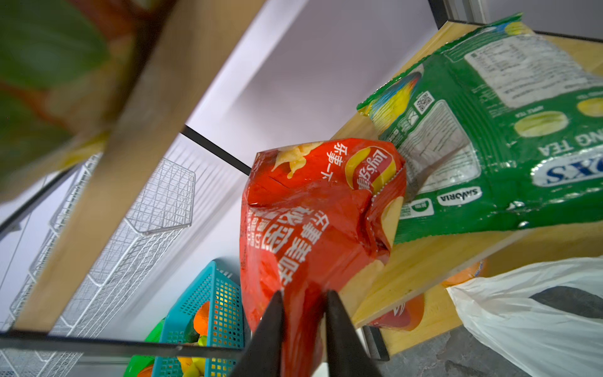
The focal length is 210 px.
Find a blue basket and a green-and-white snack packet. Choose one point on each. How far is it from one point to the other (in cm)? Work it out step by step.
Blue basket: at (212, 287), depth ≈ 48.4 cm
Green-and-white snack packet: at (491, 114), depth ≈ 11.6 cm
Offset in the image plane ≈ 40.8 cm
Depth offset = 48.4 - 11.6 = 36.8 cm
Distance = √(offset in the image plane² + depth offset²) = √(40.8² + 36.8²) = 54.9 cm
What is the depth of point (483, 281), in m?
0.205
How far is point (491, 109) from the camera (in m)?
0.117
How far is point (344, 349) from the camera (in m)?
0.064
